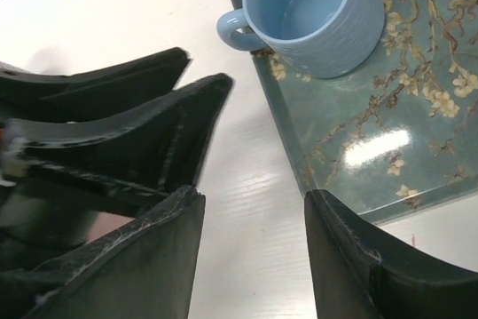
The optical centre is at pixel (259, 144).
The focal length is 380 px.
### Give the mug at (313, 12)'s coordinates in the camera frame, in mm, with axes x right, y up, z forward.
(52, 126, 370)

